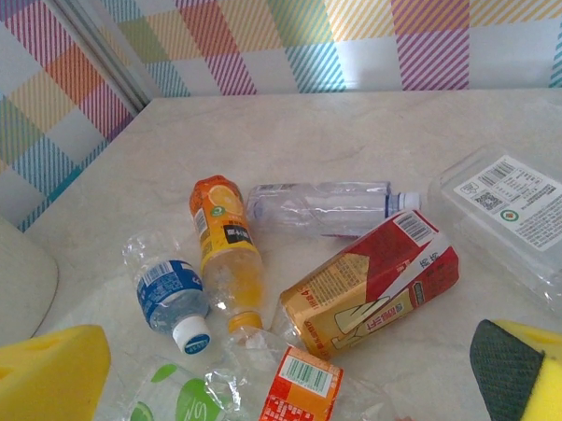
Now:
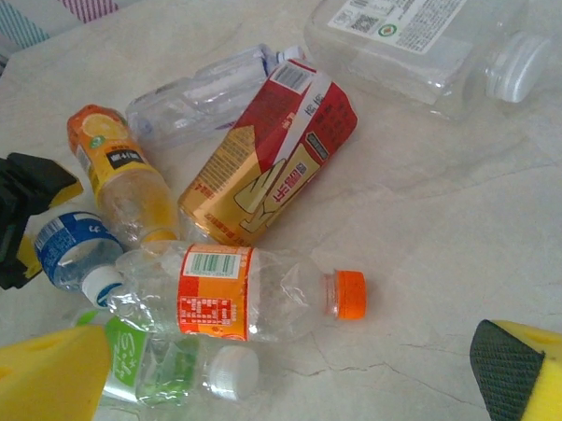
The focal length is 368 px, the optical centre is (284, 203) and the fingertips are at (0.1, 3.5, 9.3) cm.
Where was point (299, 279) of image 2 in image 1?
[378, 418]
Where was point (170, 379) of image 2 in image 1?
out of view
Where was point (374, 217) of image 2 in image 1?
[454, 376]
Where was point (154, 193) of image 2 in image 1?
[255, 275]
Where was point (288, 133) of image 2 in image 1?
[400, 276]
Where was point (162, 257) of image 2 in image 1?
[262, 349]
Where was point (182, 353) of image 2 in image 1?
out of view
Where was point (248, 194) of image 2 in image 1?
[348, 316]
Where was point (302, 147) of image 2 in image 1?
[407, 291]
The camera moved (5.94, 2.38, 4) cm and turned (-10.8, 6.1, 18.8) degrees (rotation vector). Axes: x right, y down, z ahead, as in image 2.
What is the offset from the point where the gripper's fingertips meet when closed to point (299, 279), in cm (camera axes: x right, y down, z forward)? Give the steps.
In image 1: (378, 418)
Lens distortion: small
Corrected for the turn = (378, 418) rotated by (10.8, -6.1, -18.8) degrees = (379, 300)
Parallax in x = 379 − 299 = 80 px
Pixels from centre = 379 − 284 = 95 px
Depth = (focal length × move right − pixels from centre × move ahead) ÷ parallax = (368 × 5.94 − 95 × 4) ÷ 80 = (2185.92 − 380) ÷ 80 = 1805.92 ÷ 80 = 22.6 cm
Right of the camera = (x − centre x) × depth ÷ focal length = (299 − 284) × 22.6 ÷ 368 = 0.9 cm
Down from the camera = (y − centre y) × depth ÷ focal length = (279 − 203) × 22.6 ÷ 368 = 4.7 cm
Offset = (right, down, depth) − fingertips = (0.9, 4.7, 22.6) − (0.1, 3.5, 9.3) = (0.8, 1.2, 13.3) cm
If I closed now, would that point be between the fingertips? no
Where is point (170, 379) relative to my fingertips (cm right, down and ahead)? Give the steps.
In image 1: out of view, so can't triangulate
Depth by eye ≈ 23.1 cm
Right of the camera = (x − centre x) × depth ÷ focal length = (170 − 284) × 23.1 ÷ 368 = -7.2 cm
Down from the camera = (y − centre y) × depth ÷ focal length = (379 − 203) × 23.1 ÷ 368 = 11.0 cm
Offset = (right, down, depth) − fingertips = (-7.2, 11.0, 23.1) − (0.1, 3.5, 9.3) = (-7.3, 7.5, 13.8) cm
If I closed now, would that point be between the fingertips? no
